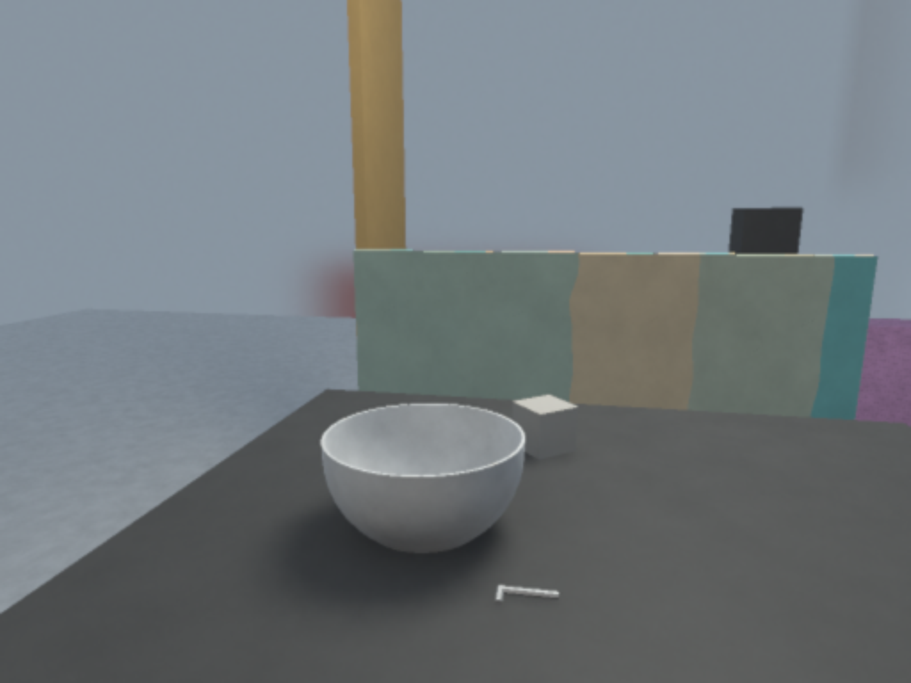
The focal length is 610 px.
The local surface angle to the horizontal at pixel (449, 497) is 85°.
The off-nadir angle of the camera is 78°.
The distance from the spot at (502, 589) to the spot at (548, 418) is 24.6cm.
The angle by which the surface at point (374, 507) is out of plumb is 11°.
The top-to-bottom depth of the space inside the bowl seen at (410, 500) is 7.2cm.
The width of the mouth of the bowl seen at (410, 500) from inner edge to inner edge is 15.8cm.
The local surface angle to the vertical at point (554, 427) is 0°.
